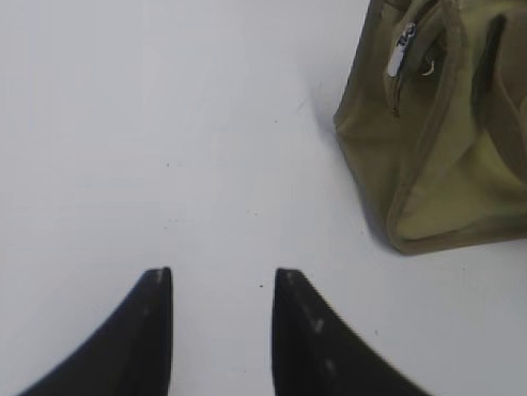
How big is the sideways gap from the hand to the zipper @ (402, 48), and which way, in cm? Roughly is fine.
right by 13 centimetres
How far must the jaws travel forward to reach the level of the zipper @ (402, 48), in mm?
about 272 millimetres
